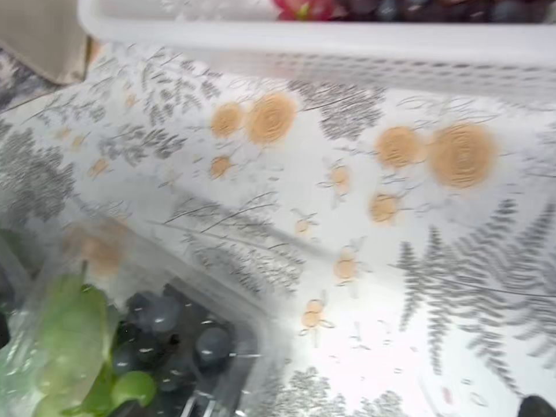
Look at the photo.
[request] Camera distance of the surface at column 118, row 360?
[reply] The camera is 9.2 inches from the surface at column 118, row 360.
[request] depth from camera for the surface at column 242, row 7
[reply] 13.5 inches or so.
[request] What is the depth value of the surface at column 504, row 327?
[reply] The surface at column 504, row 327 sits about 7.7 inches away.
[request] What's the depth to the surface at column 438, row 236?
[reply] Around 8.8 inches.
